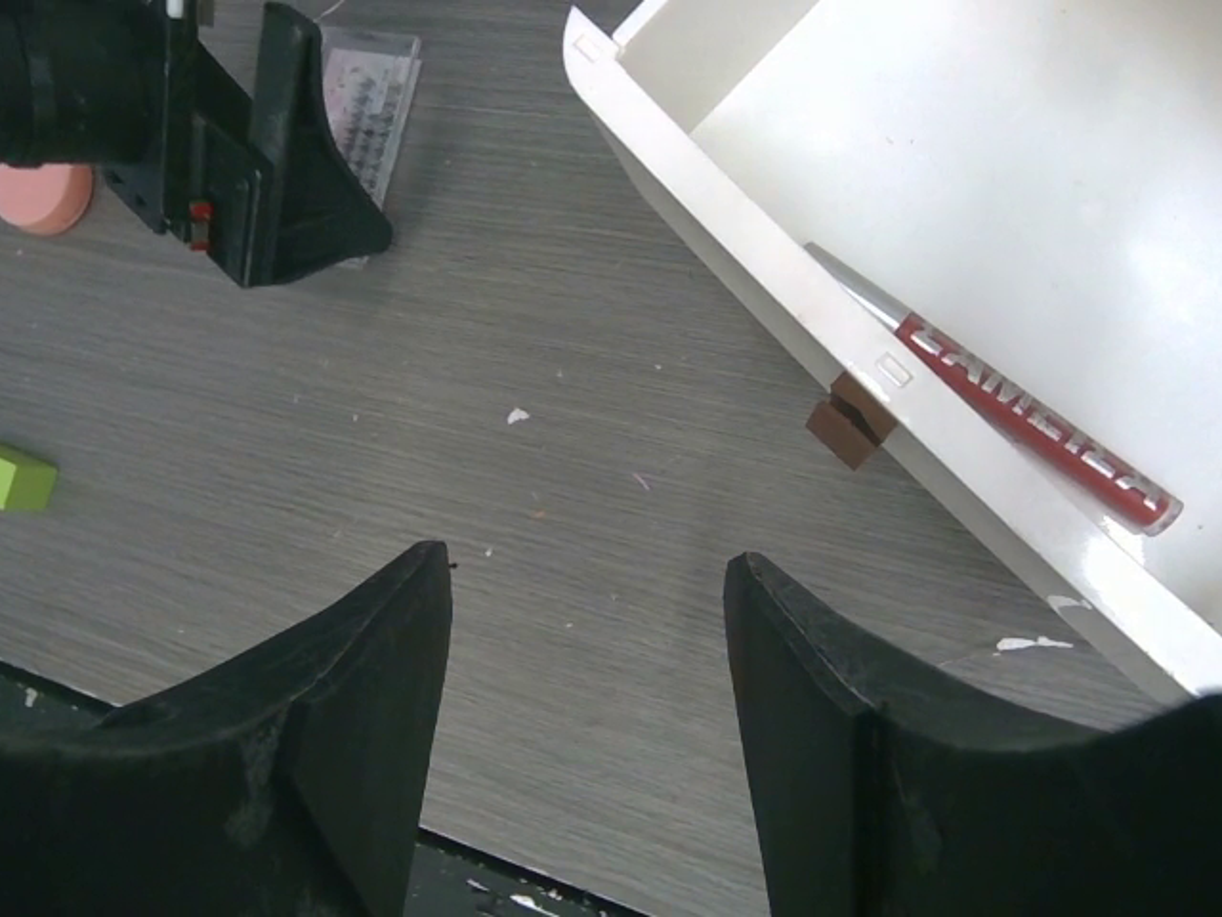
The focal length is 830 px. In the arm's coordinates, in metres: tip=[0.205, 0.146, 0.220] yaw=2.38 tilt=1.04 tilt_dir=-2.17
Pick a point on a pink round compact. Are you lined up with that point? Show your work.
Pink round compact: pixel (41, 195)
Spot straight below the gripper: (722, 578)
Gap right in the image ~ -0.355 m
Gap up in the image ~ 0.203 m
Image right, in the arm's axes = (cos(yaw), sin(yaw)) = (cos(2.38), sin(2.38)) = (-0.724, 0.690)
Image up, in the arm's axes = (-sin(yaw), cos(yaw)) = (-0.690, -0.724)
Move = gap right * image right + gap up * image up = -0.355 * (-0.724, 0.690) + 0.203 * (-0.690, -0.724) = (0.117, -0.392) m
New position = tip + move = (0.205, 0.146) + (0.117, -0.392) = (0.322, -0.246) m
Distance to move = sqrt(0.117**2 + (-0.392)**2) = 0.409 m
Lined up (within 0.02 m)? 0.409 >= 0.02, so no
